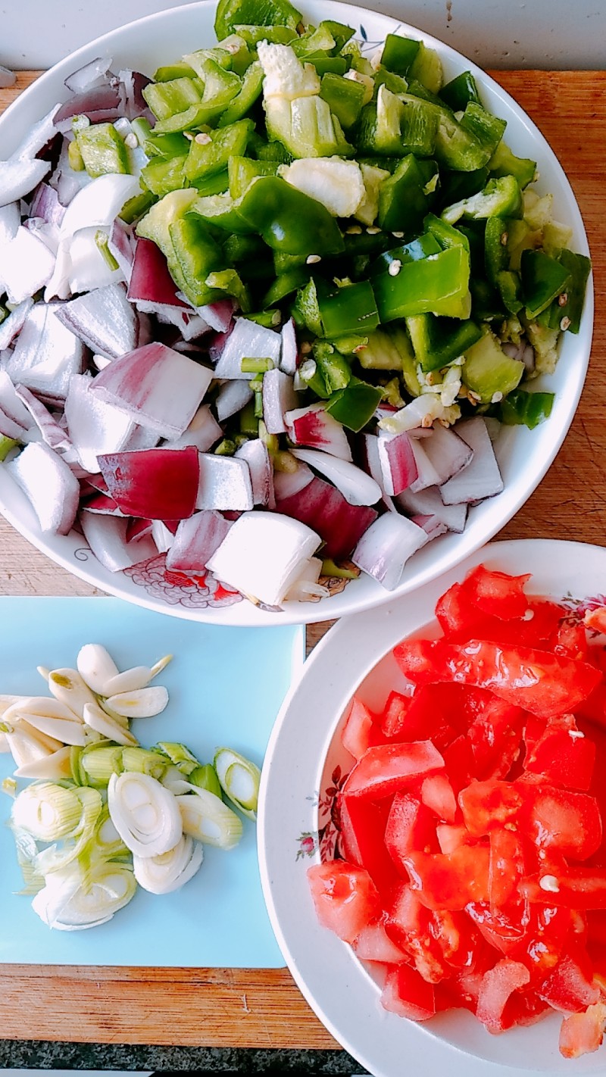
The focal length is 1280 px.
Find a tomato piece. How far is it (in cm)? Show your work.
Position in the image: (391, 769)
Endpoints: (342, 788), (438, 752)
Span in the image = √((438 − 342)² + (788 − 752)²) = 103 px
Actual span ≈ 3.9 cm
Depth = focal length × actual span / span in the image = 1280 × 3.9 / 103 = 48.5 cm
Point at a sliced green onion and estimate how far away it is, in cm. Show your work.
Position in the image: (169, 867)
Endpoints: (138, 882), (202, 851)
Span in the image = √((202 − 138)² + (882 − 851)²) = 71 px
Actual span ≈ 3.1 cm
Depth = focal length × actual span / span in the image = 1280 × 3.1 / 71 = 55.9 cm
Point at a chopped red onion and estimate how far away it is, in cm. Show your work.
Position in the image: (155, 387)
Endpoints: (97, 376), (201, 398)
Span in the image = √((201 − 97)² + (398 − 376)²) = 106 px
Actual span ≈ 3.7 cm
Depth = focal length × actual span / span in the image = 1280 × 3.7 / 106 = 44.7 cm
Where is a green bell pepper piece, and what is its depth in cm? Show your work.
Position in the image: (289, 219)
Endpoints: (245, 193), (342, 249)
Span in the image = √((342 − 245)² + (249 − 193)²) = 112 px
Actual span ≈ 3.7 cm
Depth = focal length × actual span / span in the image = 1280 × 3.7 / 112 = 42.3 cm
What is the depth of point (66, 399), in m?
0.469
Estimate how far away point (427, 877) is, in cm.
47.9
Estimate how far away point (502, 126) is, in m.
0.446
